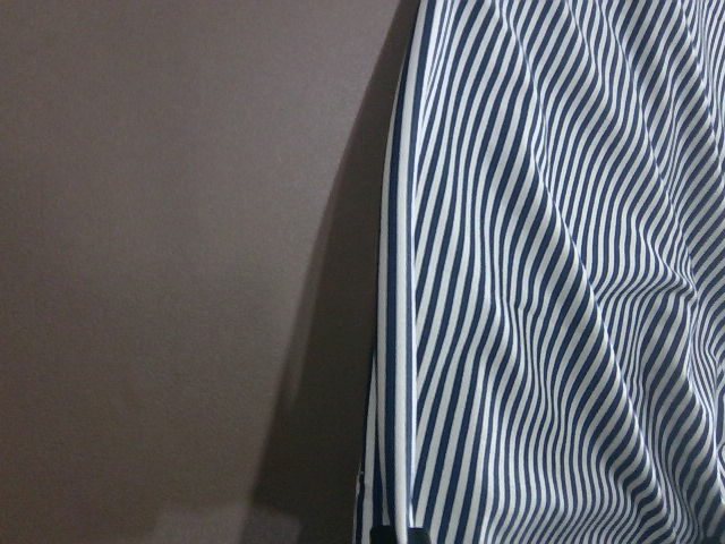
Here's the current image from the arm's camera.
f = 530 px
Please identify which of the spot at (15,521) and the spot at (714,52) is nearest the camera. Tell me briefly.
The spot at (15,521), it seems.

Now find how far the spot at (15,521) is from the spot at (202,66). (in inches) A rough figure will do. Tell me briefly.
About 5 inches, straight-line.

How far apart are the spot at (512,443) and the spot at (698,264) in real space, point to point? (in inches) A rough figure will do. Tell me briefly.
Straight line: 6 inches.

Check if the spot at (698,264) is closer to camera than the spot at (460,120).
No

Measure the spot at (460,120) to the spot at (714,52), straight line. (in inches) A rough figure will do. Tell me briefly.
Roughly 8 inches.

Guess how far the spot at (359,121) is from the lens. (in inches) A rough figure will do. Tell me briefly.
7 inches or so.

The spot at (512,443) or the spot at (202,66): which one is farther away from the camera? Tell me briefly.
the spot at (512,443)

